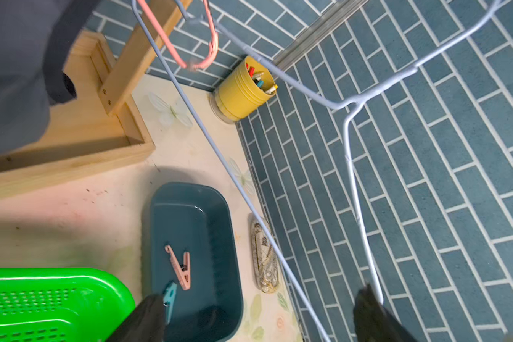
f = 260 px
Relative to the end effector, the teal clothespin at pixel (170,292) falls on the left.
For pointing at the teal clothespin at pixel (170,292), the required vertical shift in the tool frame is down.
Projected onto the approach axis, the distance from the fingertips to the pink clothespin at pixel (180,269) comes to 250 millimetres.
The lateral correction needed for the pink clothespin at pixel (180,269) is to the left.
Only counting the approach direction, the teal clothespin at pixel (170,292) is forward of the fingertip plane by 219 millimetres.
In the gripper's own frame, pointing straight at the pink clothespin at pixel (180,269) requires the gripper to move down.
